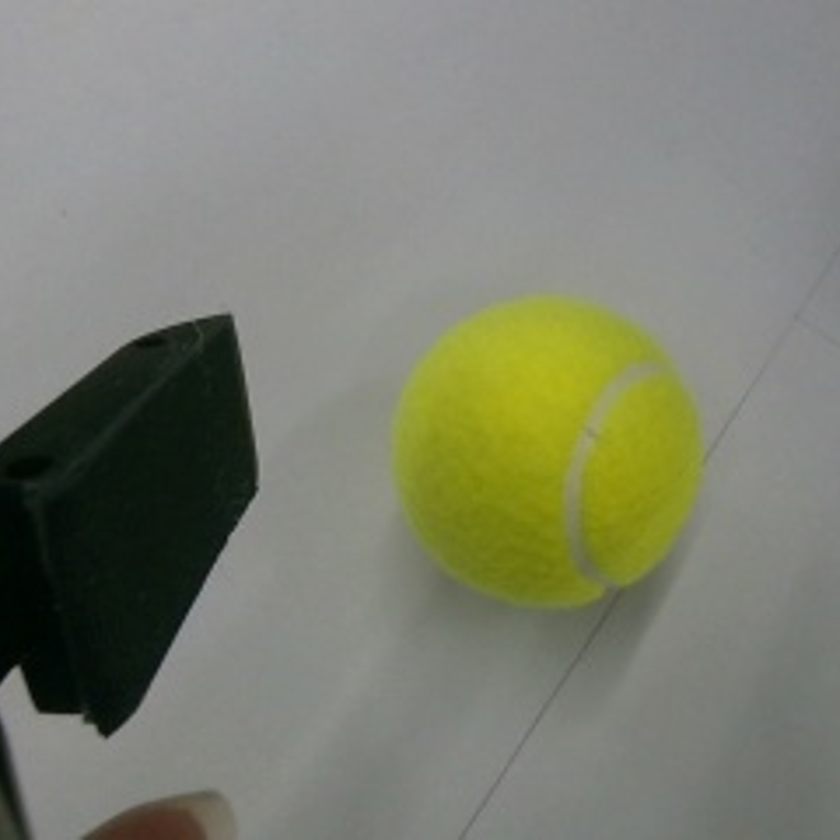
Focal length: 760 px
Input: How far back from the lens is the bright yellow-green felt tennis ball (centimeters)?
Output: 13.6 centimeters
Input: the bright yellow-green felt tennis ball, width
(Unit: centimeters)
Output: 6.0 centimeters
